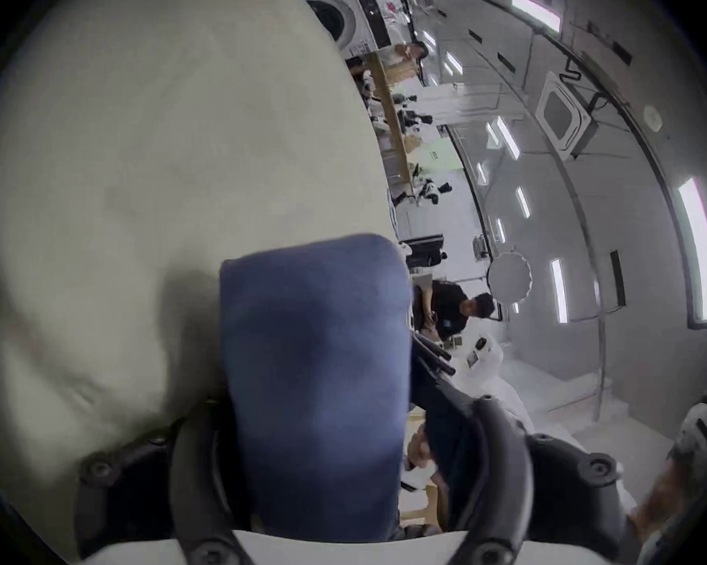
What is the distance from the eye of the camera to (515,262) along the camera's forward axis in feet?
9.942

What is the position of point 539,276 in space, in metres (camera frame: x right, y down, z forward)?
(4.405, -0.165, 4.143)

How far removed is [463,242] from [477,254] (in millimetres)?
446

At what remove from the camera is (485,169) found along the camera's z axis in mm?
5227

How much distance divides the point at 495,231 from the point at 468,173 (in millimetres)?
1793

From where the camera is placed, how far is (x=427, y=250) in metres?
5.140

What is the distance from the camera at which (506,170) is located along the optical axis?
15.231ft

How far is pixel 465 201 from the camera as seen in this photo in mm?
5016

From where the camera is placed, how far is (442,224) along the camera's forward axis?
4968mm

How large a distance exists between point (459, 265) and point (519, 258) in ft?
6.536

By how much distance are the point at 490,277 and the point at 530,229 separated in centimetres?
266.6

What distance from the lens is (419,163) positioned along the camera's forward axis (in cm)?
447.9

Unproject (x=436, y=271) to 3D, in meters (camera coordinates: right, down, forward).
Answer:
(1.943, -0.259, 5.023)

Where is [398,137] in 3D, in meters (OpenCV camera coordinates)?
(0.372, -1.179, 1.555)

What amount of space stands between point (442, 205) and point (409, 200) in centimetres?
145.0

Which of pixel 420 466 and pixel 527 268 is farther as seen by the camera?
pixel 527 268

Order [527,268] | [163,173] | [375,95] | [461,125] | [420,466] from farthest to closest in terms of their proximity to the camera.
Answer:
[461,125]
[375,95]
[527,268]
[420,466]
[163,173]

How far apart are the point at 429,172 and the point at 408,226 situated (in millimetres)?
1320

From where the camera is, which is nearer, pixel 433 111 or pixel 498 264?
pixel 498 264

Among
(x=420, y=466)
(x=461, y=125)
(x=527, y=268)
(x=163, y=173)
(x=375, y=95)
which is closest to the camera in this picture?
(x=163, y=173)

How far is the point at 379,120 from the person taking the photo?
11.780ft

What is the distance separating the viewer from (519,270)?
3006 millimetres

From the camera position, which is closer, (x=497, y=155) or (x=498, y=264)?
(x=498, y=264)
